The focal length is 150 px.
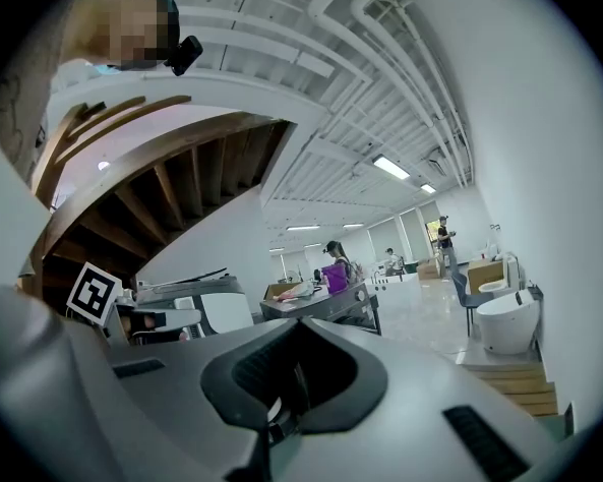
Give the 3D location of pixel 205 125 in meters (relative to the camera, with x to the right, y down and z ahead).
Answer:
(-0.670, -0.813, 0.835)

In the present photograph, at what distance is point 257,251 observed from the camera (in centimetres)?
211.0

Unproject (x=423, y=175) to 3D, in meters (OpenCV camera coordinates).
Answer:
(2.980, -1.634, 3.019)

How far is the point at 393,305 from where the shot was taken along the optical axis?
112.68 inches

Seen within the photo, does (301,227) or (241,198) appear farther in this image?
(301,227)

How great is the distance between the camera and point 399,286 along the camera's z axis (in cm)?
274.1

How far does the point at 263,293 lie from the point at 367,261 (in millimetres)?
3811

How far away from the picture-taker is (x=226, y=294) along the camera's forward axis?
26.74 inches

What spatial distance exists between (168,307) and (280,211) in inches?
129.07

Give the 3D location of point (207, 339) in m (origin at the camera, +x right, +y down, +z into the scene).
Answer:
(-0.050, 0.052, 0.066)

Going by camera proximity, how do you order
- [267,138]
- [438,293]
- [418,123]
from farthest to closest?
[438,293]
[418,123]
[267,138]

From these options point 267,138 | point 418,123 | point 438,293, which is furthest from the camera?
point 438,293

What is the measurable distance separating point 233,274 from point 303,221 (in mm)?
2880

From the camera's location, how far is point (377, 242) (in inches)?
180.33

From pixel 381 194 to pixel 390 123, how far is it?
256.1cm

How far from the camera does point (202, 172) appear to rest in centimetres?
126.9

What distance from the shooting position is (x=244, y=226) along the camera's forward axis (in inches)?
82.24

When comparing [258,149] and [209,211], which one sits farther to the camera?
[209,211]

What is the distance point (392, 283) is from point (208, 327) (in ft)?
10.842

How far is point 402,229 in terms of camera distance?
13.528ft

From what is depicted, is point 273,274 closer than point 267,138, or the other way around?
point 267,138

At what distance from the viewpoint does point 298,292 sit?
1.016 metres

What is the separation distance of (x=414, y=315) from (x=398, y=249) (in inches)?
96.61
